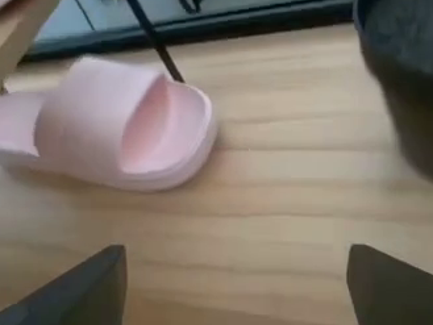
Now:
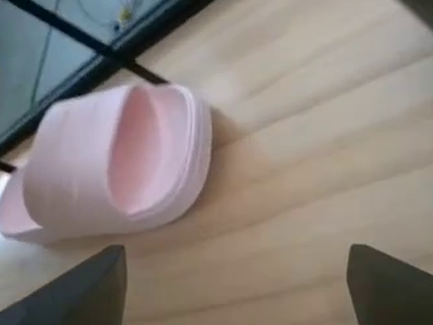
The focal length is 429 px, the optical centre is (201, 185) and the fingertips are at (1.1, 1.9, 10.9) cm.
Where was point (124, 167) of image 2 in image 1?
[131, 134]
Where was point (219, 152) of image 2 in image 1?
[213, 153]
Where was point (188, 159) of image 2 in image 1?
[194, 150]
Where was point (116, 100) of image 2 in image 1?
[146, 79]
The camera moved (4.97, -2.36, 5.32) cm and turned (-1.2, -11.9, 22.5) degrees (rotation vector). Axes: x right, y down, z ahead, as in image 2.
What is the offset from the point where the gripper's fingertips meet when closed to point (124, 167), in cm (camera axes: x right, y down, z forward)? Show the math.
Match in image 1: (131, 134)
Lens distortion: small
Without the rotation = (131, 134) rotated by (1.2, 11.9, -22.5) degrees = (203, 139)
Shift in x = 203 − 124 = 79 px
Pixels from centre = 203 − 201 = 2 px
Depth = (focal length × move right − pixels from centre × move ahead) ÷ shift = (429 × 4.97 − 2 × 5.32) ÷ 79 = (2132.13 − 10.64) ÷ 79 = 2121.49 ÷ 79 = 26.9 cm
Right of the camera = (x − centre x) × depth ÷ focal length = (124 − 201) × 26.9 ÷ 429 = -4.8 cm
Down from the camera = (y − centre y) × depth ÷ focal length = (167 − 185) × 26.9 ÷ 429 = -1.1 cm
Offset = (right, down, depth) − fingertips = (-4.8, -1.1, 26.9) − (1.1, 1.9, 10.9) = (-5.9, -3.0, 16.0) cm
Would closing now pinch that exact spot? no
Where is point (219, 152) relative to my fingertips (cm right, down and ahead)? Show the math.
Match in image 1: (213, 153)
Lens distortion: small
Without the rotation = (213, 153) rotated by (1.2, 11.9, -22.5) degrees = (286, 123)
Shift in x = 286 − 219 = 67 px
Pixels from centre = 286 − 201 = 85 px
Depth = (focal length × move right − pixels from centre × move ahead) ÷ shift = (429 × 4.97 − 85 × 5.32) ÷ 67 = (2132.13 − 452.2) ÷ 67 = 1679.93 ÷ 67 = 25.1 cm
Right of the camera = (x − centre x) × depth ÷ focal length = (219 − 201) × 25.1 ÷ 429 = 1.1 cm
Down from the camera = (y − centre y) × depth ÷ focal length = (152 − 185) × 25.1 ÷ 429 = -1.9 cm
Offset = (right, down, depth) − fingertips = (1.1, -1.9, 25.1) − (1.1, 1.9, 10.9) = (0.0, -3.8, 14.2) cm
Would closing now pinch that exact spot? no
